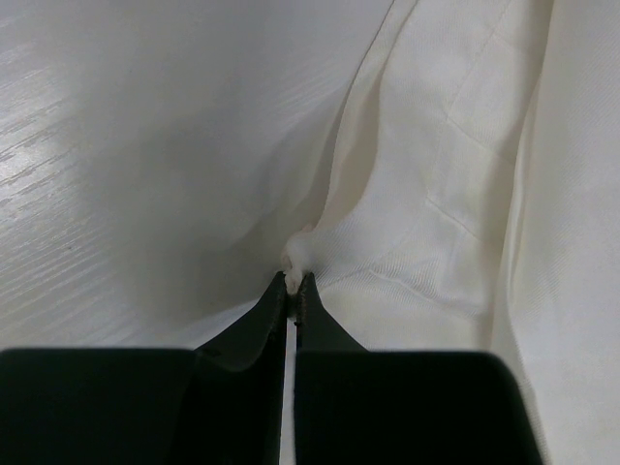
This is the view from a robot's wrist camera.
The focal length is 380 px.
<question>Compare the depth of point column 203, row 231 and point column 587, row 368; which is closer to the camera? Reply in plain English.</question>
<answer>Pretty sure it's point column 203, row 231.</answer>
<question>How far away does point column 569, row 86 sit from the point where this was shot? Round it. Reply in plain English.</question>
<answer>18cm or so.</answer>
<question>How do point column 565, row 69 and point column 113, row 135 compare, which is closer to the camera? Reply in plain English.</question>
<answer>That would be point column 113, row 135.</answer>
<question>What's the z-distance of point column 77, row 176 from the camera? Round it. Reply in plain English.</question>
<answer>11cm.</answer>
